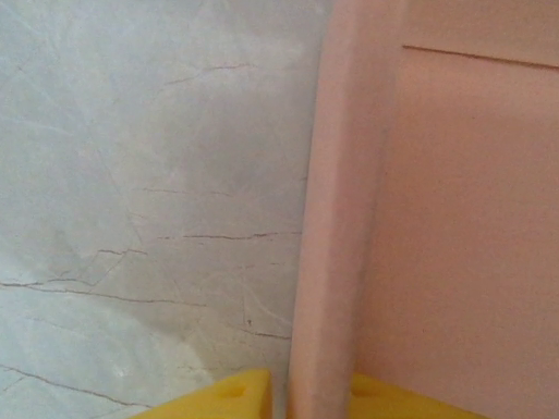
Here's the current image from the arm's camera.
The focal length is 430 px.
Measured from the camera, the farther of the surface at (171, 159) and the surface at (330, 282) is the surface at (171, 159).
The direct distance between the surface at (171, 159) and the surface at (217, 116) works out to 1.3 centimeters.
From where the picture was taken, the surface at (217, 116) is about 8.8 centimeters away.
The depth of the surface at (510, 66) is 9.1 centimeters.
